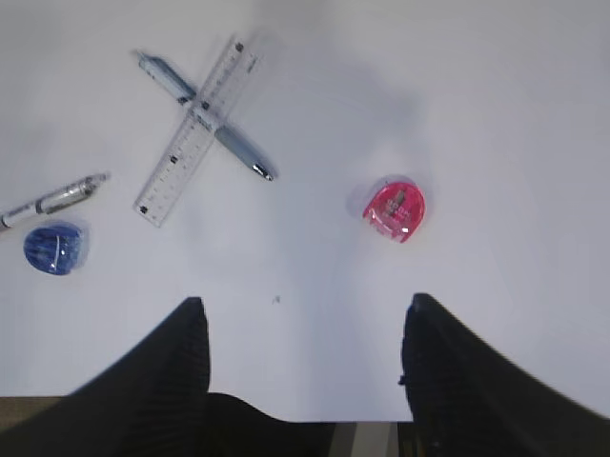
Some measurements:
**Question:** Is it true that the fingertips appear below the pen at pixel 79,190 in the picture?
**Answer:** yes

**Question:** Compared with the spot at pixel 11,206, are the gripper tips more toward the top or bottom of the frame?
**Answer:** bottom

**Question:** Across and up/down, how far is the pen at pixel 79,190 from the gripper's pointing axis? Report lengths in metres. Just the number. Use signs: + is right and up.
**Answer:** (-0.173, -0.068)

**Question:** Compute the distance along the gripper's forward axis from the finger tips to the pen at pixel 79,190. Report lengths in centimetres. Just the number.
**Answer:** 25.4

